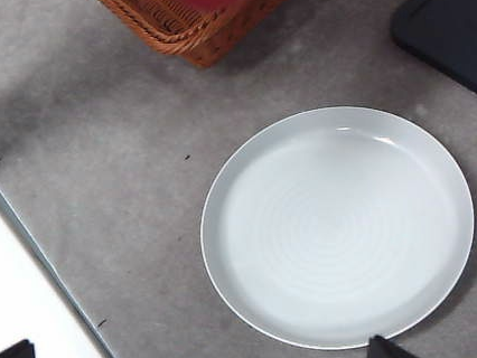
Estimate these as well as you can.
Width across the plate at pixel (338, 226), please. In cm, please. 18.7
How far does the plate at pixel (338, 226) lie from the point of view of this shot in cm? 36.8
Roughly how far is the plate at pixel (338, 226) from the basket at pixel (160, 3) in the actual scene in cm? 31.2
